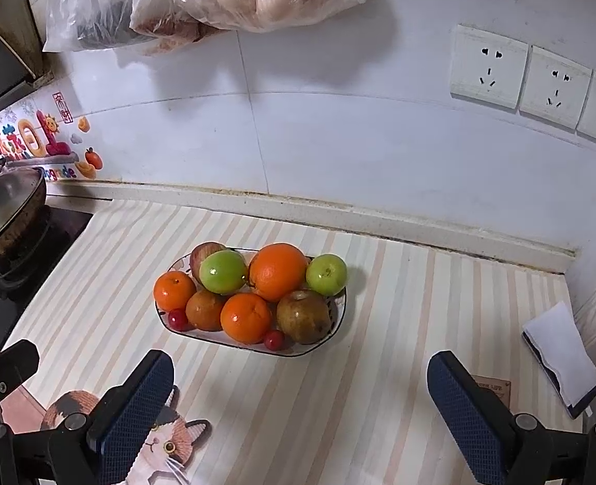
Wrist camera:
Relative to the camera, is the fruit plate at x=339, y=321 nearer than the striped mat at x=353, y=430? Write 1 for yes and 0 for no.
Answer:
0
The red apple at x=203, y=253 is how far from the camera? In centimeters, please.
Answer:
About 42.6 cm
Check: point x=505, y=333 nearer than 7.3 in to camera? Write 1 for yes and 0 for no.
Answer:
0
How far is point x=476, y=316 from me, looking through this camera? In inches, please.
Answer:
About 15.4 in
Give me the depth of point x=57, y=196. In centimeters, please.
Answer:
About 75.8 cm
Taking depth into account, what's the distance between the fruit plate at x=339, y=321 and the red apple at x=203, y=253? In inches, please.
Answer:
About 7.9 in
